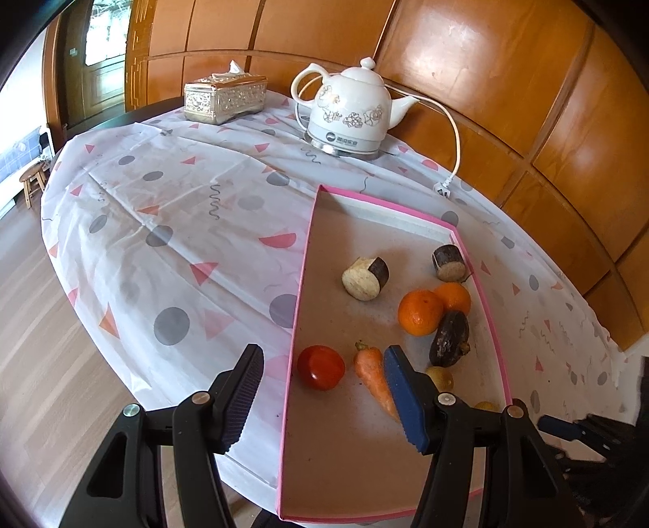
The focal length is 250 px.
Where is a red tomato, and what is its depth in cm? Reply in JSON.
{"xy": [321, 365], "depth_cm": 14.5}
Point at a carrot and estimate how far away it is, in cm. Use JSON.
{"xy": [368, 360], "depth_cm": 15.9}
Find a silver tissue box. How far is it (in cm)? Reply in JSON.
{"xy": [215, 100], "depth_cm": 35.6}
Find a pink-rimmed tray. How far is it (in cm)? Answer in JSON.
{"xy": [350, 464], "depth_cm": 12.9}
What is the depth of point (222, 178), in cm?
28.1
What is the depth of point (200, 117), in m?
0.390
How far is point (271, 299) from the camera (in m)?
0.193
